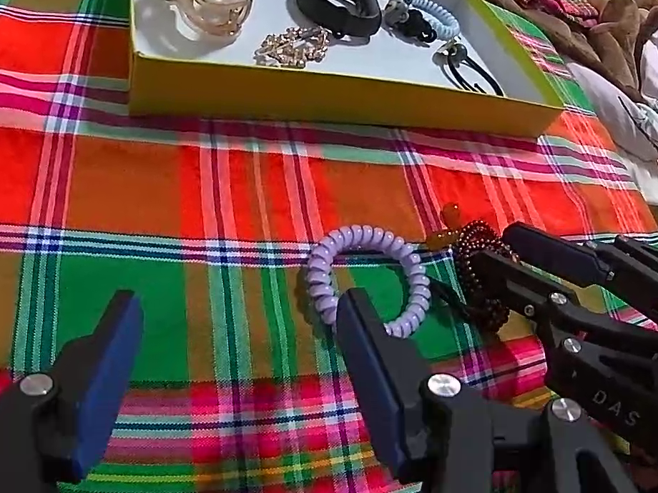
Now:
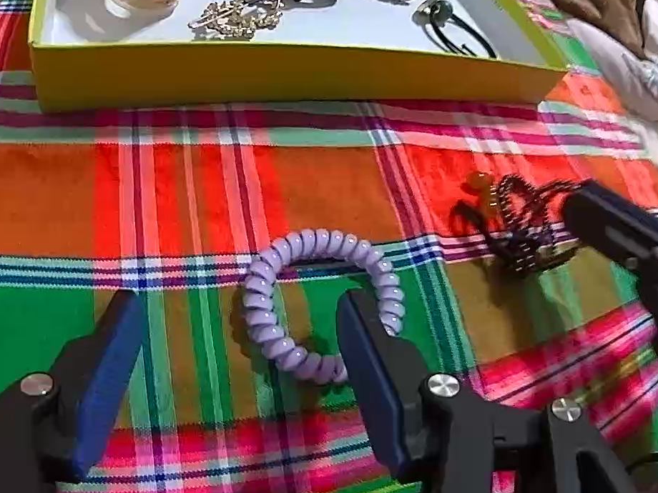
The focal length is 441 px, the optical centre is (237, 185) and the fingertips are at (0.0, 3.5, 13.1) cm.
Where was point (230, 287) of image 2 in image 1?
[294, 268]
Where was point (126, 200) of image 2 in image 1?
[206, 193]
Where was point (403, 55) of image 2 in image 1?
[425, 89]
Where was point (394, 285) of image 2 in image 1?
[423, 274]
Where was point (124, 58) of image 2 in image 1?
[204, 74]
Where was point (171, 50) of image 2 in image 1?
[241, 71]
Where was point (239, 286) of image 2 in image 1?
[301, 267]
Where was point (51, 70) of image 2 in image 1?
[146, 78]
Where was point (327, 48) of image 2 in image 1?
[365, 80]
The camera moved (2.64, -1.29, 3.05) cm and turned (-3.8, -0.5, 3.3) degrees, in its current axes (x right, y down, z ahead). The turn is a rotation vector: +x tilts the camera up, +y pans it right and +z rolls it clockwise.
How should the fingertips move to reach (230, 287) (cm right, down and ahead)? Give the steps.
Match in image 1: (294, 268)
Lens distortion: small
With the camera's turn undone = (294, 268) rotated by (3.8, 0.5, -3.3) degrees = (301, 235)
Parallax in x = 301 − 230 = 71 px
Pixels from centre = 301 − 237 = 64 px
Depth = (focal length × move right − pixels from centre × move ahead) ÷ parallax = (441 × 2.64 − 64 × 3.05) ÷ 71 = (1164.24 − 195.2) ÷ 71 = 969.04 ÷ 71 = 13.6 cm
Right of the camera = (x − centre x) × depth ÷ focal length = (230 − 237) × 13.6 ÷ 441 = -0.2 cm
Down from the camera = (y − centre y) × depth ÷ focal length = (287 − 185) × 13.6 ÷ 441 = 3.1 cm
From the fingertips = (right, down, depth) − fingertips = (-0.2, 3.1, 13.6) − (0.0, 3.5, 13.1) = (-0.2, -0.4, 0.5) cm
Would closing now pinch that exact spot? maybe
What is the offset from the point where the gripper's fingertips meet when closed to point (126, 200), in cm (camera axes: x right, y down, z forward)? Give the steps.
Match in image 1: (206, 193)
Lens distortion: small
With the camera's turn undone = (206, 193) rotated by (3.8, 0.5, -3.3) degrees = (210, 165)
Parallax in x = 210 − 126 = 84 px
Pixels from centre = 210 − 237 = -27 px
Depth = (focal length × move right − pixels from centre × move ahead) ÷ parallax = (441 × 2.64 − (-27) × 3.05) ÷ 84 = (1164.24 − (-82.35)) ÷ 84 = 1246.59 ÷ 84 = 14.8 cm
Right of the camera = (x − centre x) × depth ÷ focal length = (126 − 237) × 14.8 ÷ 441 = -3.7 cm
Down from the camera = (y − centre y) × depth ÷ focal length = (200 − 185) × 14.8 ÷ 441 = 0.5 cm
From the fingertips = (right, down, depth) − fingertips = (-3.7, 0.5, 14.8) − (0.0, 3.5, 13.1) = (-3.7, -3.0, 1.7) cm
Would closing now pinch that exact spot? no
